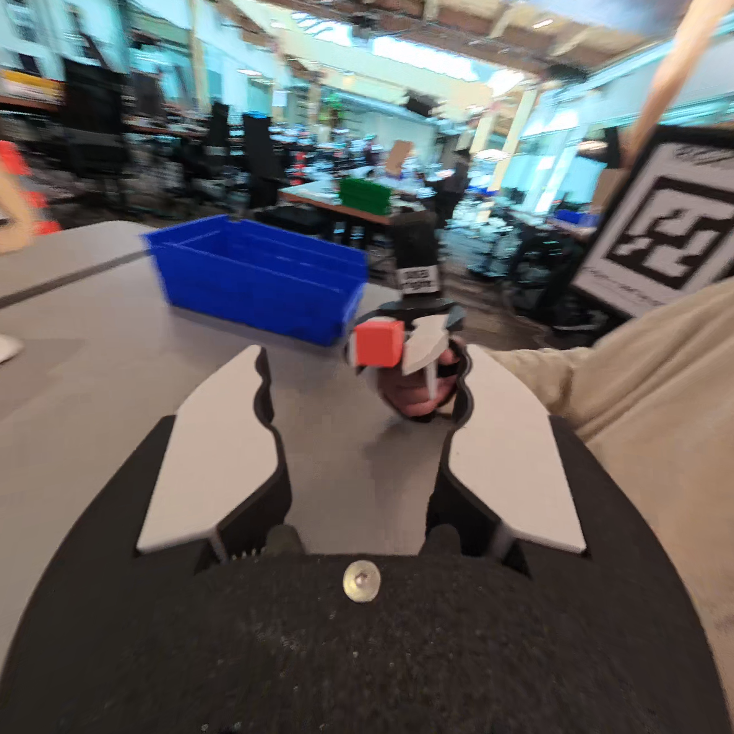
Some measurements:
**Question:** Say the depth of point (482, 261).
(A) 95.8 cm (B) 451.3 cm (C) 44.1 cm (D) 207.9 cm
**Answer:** (B) 451.3 cm

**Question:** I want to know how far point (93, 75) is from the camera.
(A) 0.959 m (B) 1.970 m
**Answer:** (B) 1.970 m

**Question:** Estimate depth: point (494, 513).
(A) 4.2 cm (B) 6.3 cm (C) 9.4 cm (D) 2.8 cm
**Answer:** (B) 6.3 cm

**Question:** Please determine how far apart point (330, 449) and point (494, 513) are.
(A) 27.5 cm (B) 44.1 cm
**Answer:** (A) 27.5 cm

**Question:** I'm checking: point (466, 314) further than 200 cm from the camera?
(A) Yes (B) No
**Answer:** (A) Yes

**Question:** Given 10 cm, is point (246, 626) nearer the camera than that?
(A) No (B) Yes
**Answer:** (B) Yes

